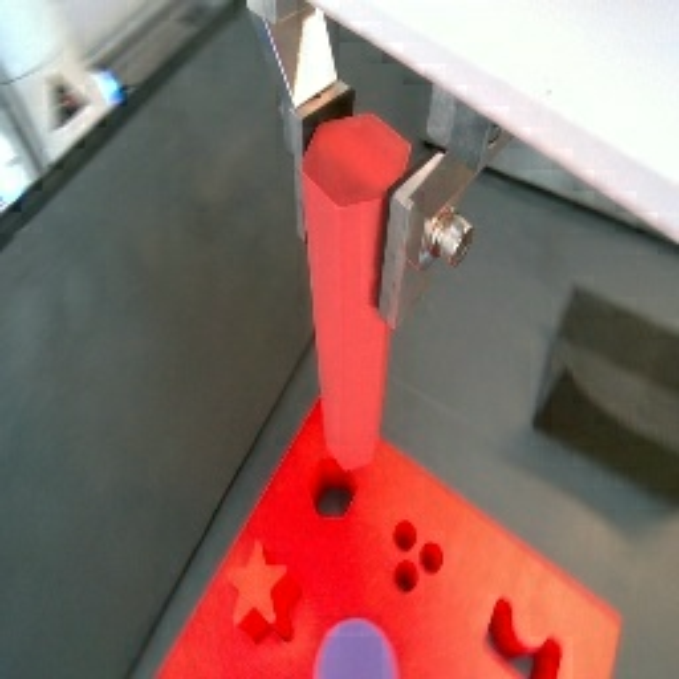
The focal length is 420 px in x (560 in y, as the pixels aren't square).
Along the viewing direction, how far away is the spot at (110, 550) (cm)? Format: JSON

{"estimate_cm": 29.6}

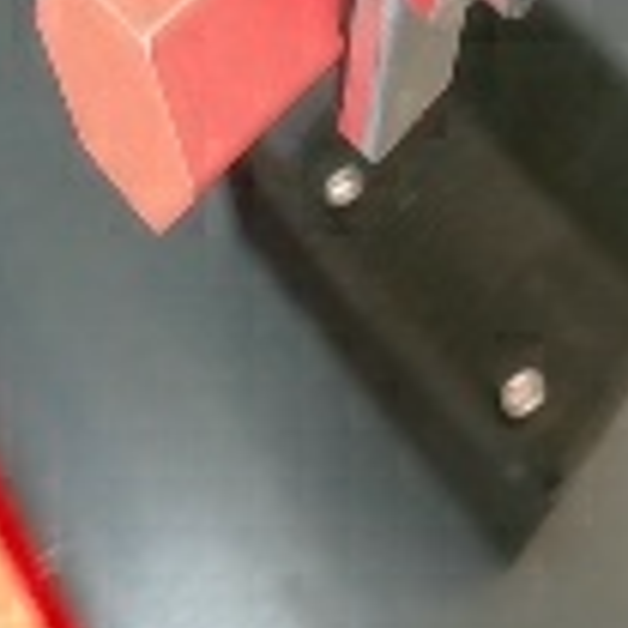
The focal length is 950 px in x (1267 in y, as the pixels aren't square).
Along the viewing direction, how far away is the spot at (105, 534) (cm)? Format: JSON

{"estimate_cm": 30.1}

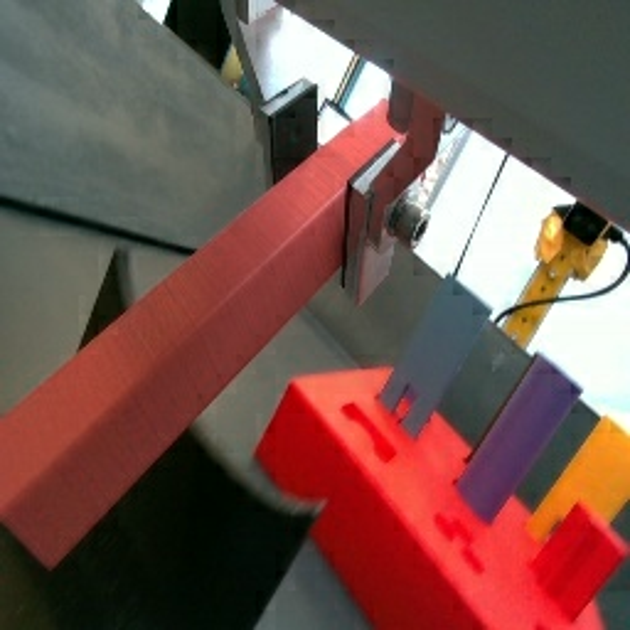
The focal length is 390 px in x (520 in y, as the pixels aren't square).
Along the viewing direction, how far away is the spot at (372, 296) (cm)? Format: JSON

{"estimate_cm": 56.5}

